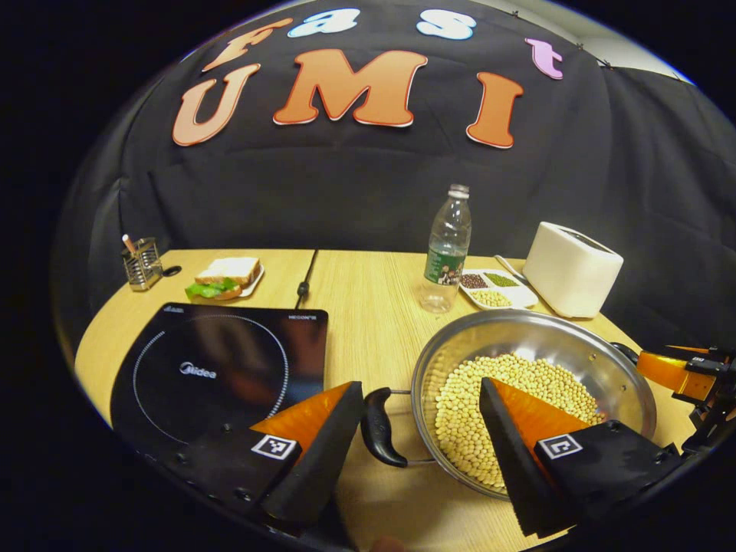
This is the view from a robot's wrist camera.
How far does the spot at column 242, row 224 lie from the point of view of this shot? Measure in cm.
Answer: Roughly 59.5 centimeters
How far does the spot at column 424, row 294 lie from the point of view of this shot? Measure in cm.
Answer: Roughly 34.2 centimeters
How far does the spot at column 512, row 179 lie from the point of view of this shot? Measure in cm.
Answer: Roughly 54.7 centimeters
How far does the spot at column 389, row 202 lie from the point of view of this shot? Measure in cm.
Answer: Roughly 58.5 centimeters
